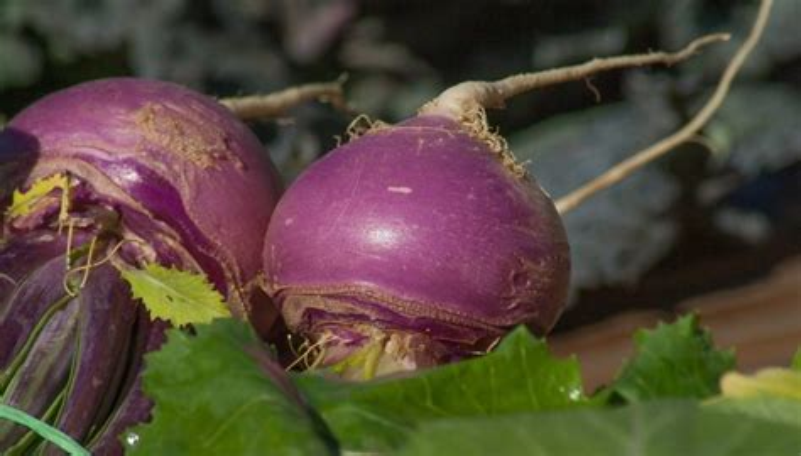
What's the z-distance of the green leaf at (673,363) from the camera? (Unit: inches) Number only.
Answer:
25.2
